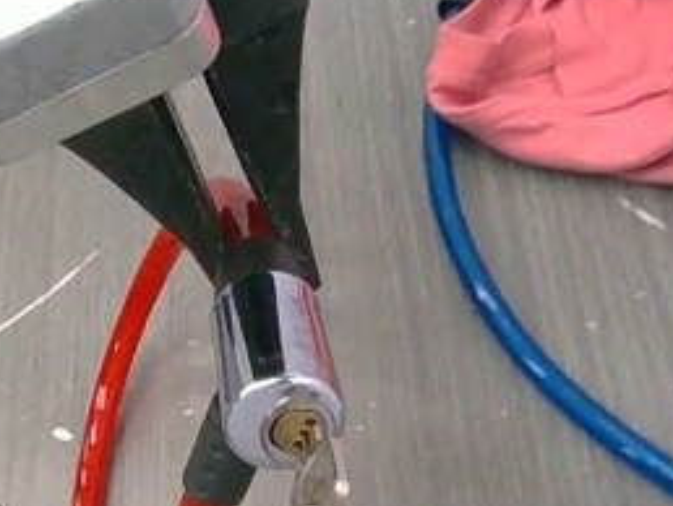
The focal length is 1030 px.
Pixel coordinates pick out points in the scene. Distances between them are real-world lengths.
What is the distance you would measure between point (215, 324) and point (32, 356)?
0.256m

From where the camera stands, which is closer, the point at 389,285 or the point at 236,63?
the point at 236,63

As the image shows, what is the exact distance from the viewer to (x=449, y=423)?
0.421 meters

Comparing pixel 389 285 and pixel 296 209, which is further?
pixel 389 285

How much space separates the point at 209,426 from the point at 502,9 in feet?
1.198

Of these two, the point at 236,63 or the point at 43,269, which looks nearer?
the point at 236,63

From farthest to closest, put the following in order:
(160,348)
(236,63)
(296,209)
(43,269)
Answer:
1. (43,269)
2. (160,348)
3. (296,209)
4. (236,63)

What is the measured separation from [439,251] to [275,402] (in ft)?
0.918

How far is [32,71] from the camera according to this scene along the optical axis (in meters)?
0.138

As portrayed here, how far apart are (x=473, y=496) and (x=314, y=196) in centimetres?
16.5

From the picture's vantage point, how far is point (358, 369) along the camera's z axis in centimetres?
43.9

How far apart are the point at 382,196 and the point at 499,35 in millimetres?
91

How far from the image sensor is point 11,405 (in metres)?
0.442

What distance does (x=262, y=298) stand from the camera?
221 millimetres

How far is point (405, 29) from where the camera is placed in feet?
1.803

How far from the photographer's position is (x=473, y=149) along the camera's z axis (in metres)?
0.501

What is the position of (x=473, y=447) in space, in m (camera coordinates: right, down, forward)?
(0.054, 0.078, 0.414)

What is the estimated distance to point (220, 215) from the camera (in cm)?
26.2

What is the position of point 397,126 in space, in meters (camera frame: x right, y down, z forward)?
(0.028, -0.059, 0.514)

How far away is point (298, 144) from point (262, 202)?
0.018 meters

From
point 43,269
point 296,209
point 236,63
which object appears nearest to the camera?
point 236,63

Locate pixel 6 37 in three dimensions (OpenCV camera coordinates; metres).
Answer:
(-0.043, -0.028, 0.133)

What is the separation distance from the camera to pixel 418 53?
1.773ft
